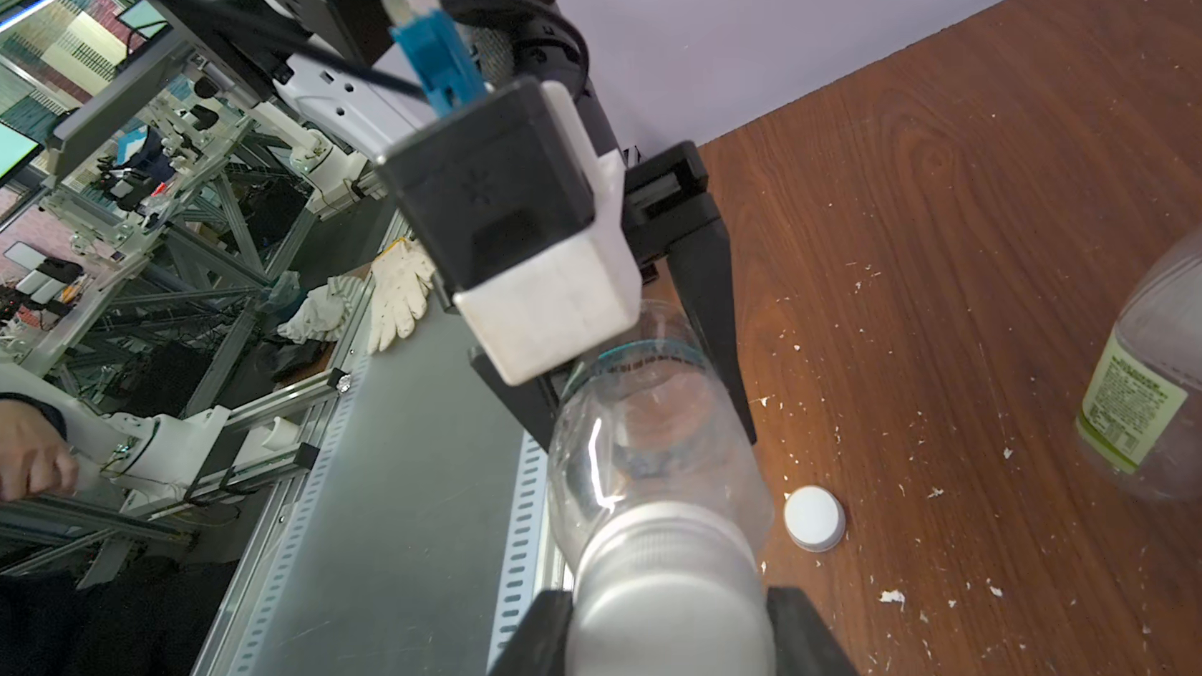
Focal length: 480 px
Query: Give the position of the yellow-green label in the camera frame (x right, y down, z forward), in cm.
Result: (22.4, 2.6, 22.2)
